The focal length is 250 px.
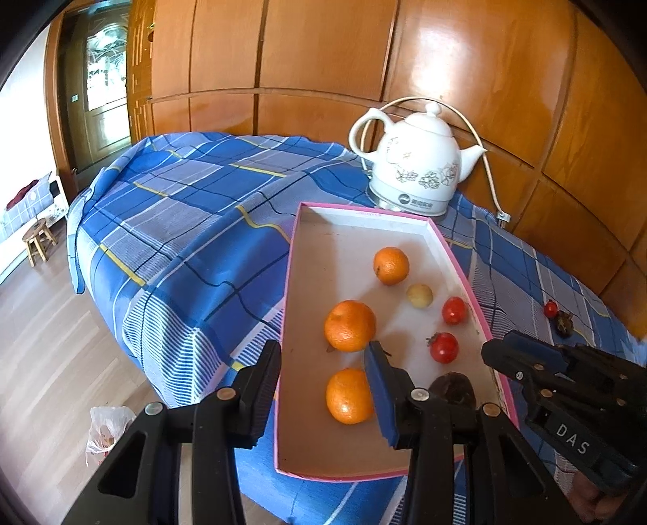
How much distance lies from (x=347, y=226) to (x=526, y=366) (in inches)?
10.95

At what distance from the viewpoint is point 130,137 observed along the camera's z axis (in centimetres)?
165.9

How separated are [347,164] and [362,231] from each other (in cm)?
24.1

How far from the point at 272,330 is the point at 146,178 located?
1.631 feet

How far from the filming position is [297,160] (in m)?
0.511

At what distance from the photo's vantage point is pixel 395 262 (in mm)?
242

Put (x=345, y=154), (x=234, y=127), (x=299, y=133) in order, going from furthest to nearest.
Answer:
(x=234, y=127), (x=299, y=133), (x=345, y=154)

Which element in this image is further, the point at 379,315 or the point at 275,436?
the point at 379,315

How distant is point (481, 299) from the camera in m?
0.260

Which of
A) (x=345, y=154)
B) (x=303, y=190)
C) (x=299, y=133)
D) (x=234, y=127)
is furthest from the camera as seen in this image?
(x=234, y=127)

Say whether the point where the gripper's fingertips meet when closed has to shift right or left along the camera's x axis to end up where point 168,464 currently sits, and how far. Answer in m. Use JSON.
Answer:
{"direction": "left", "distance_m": 0.047}

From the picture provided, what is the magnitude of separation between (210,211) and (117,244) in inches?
6.09

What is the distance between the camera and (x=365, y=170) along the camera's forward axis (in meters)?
0.471

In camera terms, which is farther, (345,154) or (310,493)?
(345,154)

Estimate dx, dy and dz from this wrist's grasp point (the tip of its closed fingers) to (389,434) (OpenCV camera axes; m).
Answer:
(0.022, 0.015, -0.063)

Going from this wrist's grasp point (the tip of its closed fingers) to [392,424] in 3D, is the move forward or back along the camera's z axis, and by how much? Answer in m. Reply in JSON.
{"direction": "back", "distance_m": 0.063}

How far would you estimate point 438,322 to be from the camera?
0.232 m

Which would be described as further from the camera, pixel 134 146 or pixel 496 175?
pixel 134 146

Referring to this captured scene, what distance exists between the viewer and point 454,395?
152 mm

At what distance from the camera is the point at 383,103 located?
1.485ft

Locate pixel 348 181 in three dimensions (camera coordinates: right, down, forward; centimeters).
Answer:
(5.2, -18.8, 44.1)

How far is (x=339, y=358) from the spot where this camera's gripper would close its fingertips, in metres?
0.074

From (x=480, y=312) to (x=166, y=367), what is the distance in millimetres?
297

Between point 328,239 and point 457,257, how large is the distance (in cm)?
18.7

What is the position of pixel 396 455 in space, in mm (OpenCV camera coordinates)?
(55, 126, 142)

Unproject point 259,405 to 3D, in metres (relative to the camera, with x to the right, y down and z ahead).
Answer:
(-0.022, 0.044, 0.078)

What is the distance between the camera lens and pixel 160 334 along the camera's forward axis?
18.7cm
